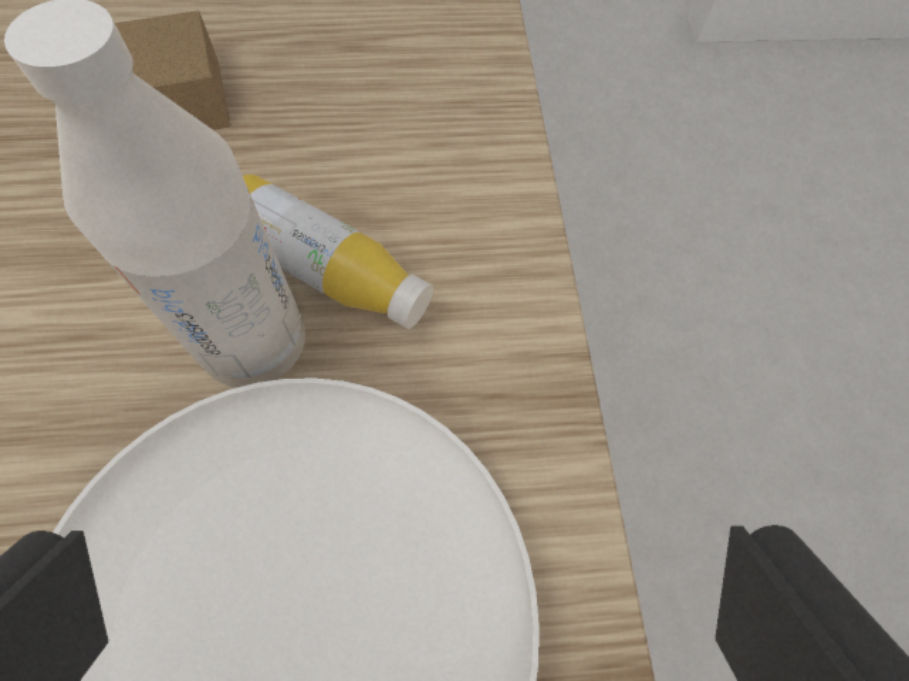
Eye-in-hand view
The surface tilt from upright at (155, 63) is 90 deg.
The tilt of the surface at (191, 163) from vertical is 25 deg.
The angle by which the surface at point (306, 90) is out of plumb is 90 deg.
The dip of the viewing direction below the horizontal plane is 64 deg.
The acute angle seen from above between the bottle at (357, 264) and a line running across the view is 32 deg.
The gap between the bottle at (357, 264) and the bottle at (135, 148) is 1.0 cm.
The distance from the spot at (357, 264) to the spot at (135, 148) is 15.0 cm.
